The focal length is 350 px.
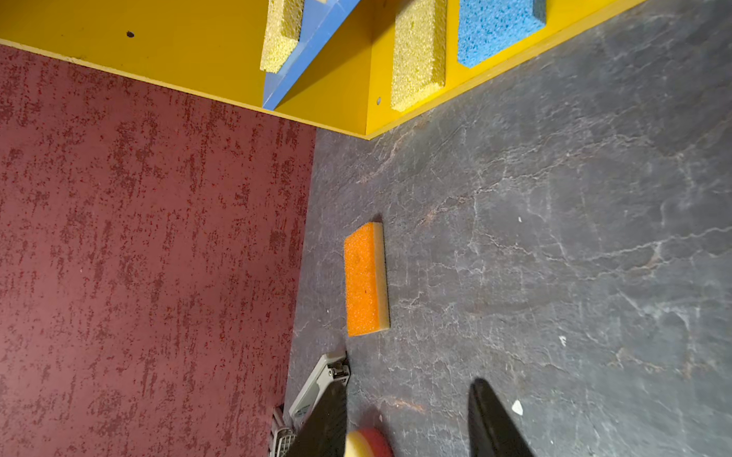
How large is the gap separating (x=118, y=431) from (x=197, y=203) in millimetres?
363

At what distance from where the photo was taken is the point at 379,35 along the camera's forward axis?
0.453m

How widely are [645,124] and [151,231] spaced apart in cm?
69.6

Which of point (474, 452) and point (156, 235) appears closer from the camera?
point (474, 452)

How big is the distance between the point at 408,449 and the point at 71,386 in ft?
1.815

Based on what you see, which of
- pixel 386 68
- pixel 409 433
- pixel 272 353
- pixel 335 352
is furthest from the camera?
pixel 272 353

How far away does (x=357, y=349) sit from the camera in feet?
1.503

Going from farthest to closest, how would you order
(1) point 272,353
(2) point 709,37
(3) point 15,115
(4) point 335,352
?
(1) point 272,353 → (3) point 15,115 → (4) point 335,352 → (2) point 709,37

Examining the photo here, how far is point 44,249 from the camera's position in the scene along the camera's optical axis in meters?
0.581

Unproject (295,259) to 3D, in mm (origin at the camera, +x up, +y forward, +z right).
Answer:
(-56, 757, -143)

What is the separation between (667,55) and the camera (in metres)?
0.170

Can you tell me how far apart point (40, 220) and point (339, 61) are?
503 millimetres

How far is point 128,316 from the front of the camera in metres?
0.633

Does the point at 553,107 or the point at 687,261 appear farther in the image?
the point at 553,107

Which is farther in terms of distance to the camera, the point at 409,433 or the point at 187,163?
the point at 187,163

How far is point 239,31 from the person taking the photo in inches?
15.78

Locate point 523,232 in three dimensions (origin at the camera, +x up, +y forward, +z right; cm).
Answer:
(-0.2, 24.6, 11.6)

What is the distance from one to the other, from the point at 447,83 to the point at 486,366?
0.763 ft

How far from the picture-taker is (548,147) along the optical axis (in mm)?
232

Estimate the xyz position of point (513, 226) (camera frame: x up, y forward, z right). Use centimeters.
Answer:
(0.2, 25.5, 11.2)

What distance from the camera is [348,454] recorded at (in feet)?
1.217

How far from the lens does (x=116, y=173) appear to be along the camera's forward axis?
614 millimetres

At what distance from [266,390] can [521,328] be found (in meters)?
0.628
